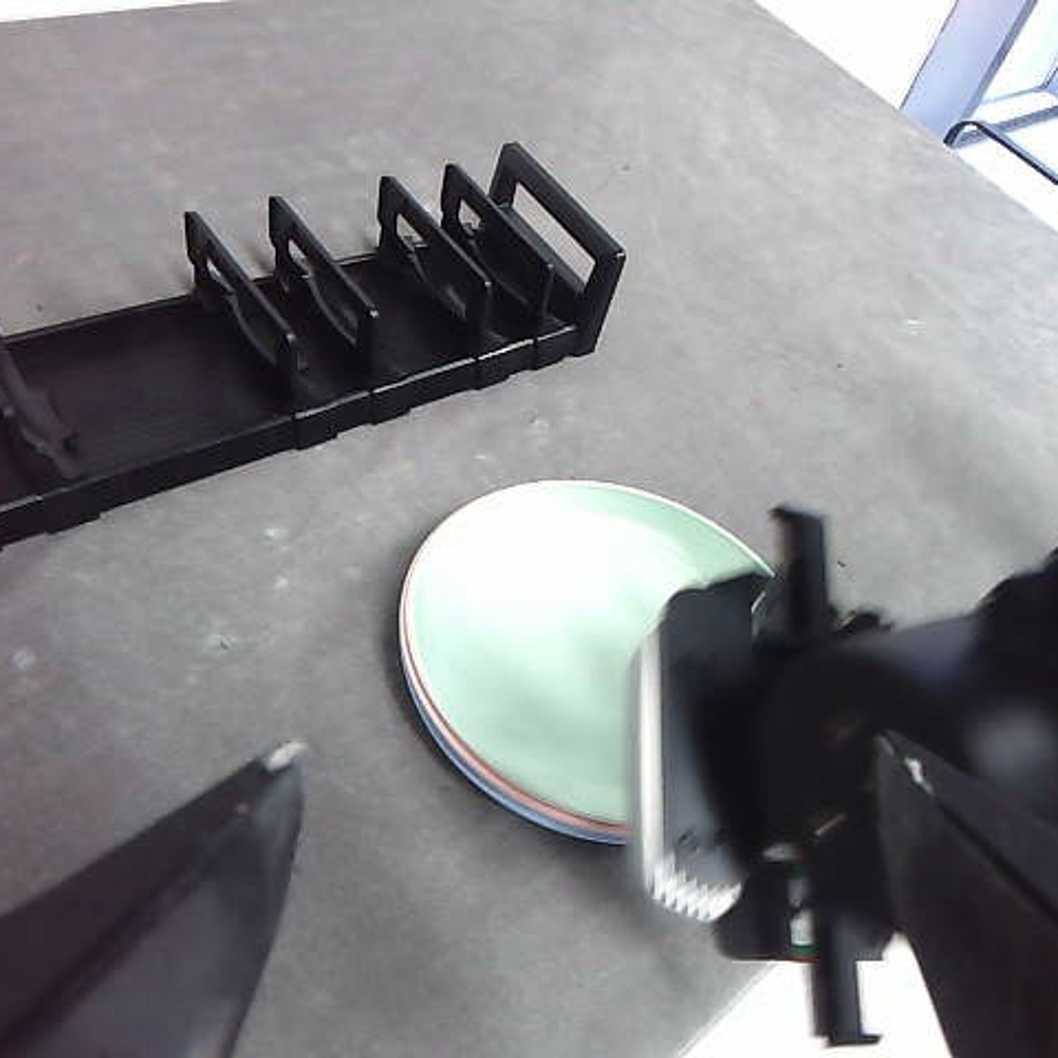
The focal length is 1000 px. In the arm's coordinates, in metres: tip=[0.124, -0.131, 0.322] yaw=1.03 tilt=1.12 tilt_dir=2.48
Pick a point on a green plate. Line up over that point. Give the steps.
Green plate: pixel (536, 594)
Where the gripper would land: below the image
Offset right in the image ~ 0.040 m
Offset up in the image ~ 0.271 m
Image right, in the arm's axes = (cos(yaw), sin(yaw)) = (cos(1.03), sin(1.03)) = (0.515, 0.857)
Image up, in the arm's axes = (-sin(yaw), cos(yaw)) = (-0.857, 0.515)
Move = offset right * image right + offset up * image up = 0.040 * (0.515, 0.857) + 0.271 * (-0.857, 0.515) = (-0.212, 0.174) m
Goal = tip + move = (0.124, -0.131) + (-0.212, 0.174) = (-0.088, 0.043) m
Distance to move = sqrt((-0.212)**2 + 0.174**2) = 0.274 m
Lined up before the move (within 0.02 m)? 0.274 >= 0.02, so no
